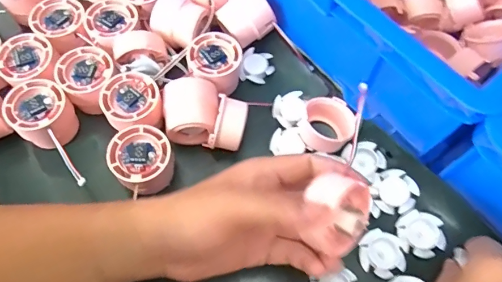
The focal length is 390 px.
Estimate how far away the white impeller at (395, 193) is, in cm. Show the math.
Edge pixels: (371, 192), (420, 192)
Actual span ≈ 4.7 cm
Span in the image = 420 − 371 = 49 px
Distance = focal length × actual span ÷ span in the image = 390 × 4.7 ÷ 49 = 37.4 cm
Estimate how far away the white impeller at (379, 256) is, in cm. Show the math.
Edge pixels: (381, 230), (381, 278)
Actual span ≈ 4.3 cm
Span in the image = 278 − 230 = 48 px
Distance = focal length × actual span ÷ span in the image = 390 × 4.3 ÷ 48 = 34.9 cm
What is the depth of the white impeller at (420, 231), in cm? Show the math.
Edge pixels: (396, 233), (444, 233)
Actual span ≈ 4.3 cm
Span in the image = 444 − 396 = 48 px
Distance = focal length × actual span ÷ span in the image = 390 × 4.3 ÷ 48 = 34.9 cm
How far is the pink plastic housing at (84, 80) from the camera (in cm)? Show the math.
Edge pixels: (89, 46), (89, 114)
Actual span ≈ 6.8 cm
Span in the image = 114 − 46 = 68 px
Distance = focal length × actual span ÷ span in the image = 390 × 6.8 ÷ 68 = 39.0 cm
